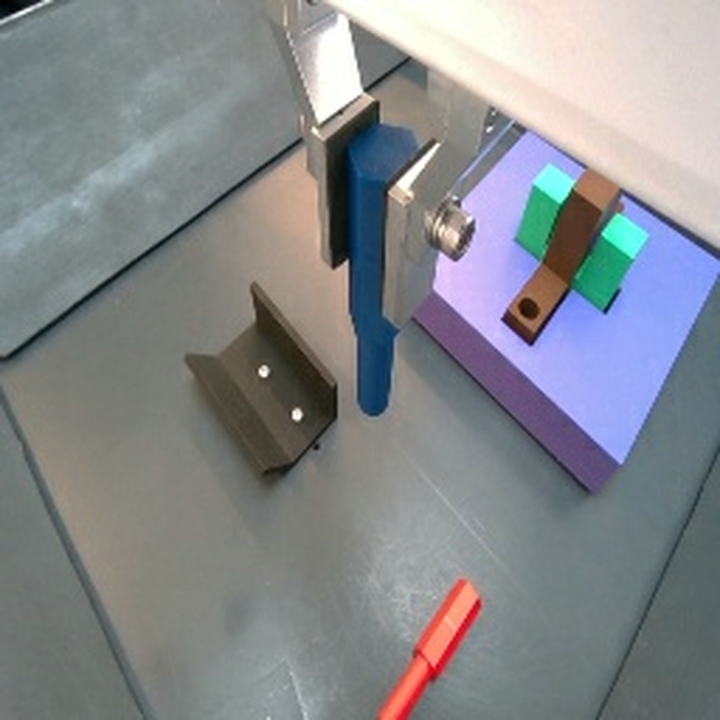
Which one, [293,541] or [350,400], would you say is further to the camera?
[350,400]

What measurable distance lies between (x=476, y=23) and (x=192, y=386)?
1.351ft

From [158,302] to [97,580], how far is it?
22.0 centimetres

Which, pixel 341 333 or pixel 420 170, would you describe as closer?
pixel 420 170

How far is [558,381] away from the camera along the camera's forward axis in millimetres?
380

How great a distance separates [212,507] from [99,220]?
0.279m

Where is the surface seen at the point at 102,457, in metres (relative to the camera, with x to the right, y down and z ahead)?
(-0.231, 0.068, 0.404)

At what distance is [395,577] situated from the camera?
0.363 meters

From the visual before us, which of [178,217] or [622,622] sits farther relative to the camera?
[178,217]

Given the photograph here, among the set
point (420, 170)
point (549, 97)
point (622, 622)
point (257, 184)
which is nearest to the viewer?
point (549, 97)

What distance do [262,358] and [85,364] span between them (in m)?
0.183

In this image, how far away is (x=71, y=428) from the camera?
1.363 feet

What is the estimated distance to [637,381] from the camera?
381 millimetres

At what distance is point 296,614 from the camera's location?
0.350 metres

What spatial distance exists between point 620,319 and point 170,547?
43.5 cm

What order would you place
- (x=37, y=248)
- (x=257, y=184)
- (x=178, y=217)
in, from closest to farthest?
(x=37, y=248), (x=178, y=217), (x=257, y=184)

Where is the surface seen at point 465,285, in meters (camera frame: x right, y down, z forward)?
(0.110, -0.054, 0.424)

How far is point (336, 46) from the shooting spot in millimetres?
122

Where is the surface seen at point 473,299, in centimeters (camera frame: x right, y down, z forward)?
(11.6, -4.3, 41.7)

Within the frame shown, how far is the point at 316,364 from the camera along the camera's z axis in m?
0.391

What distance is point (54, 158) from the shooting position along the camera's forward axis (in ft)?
1.488

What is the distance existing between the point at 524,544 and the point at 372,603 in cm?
13.6

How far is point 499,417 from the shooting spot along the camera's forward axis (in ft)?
1.393
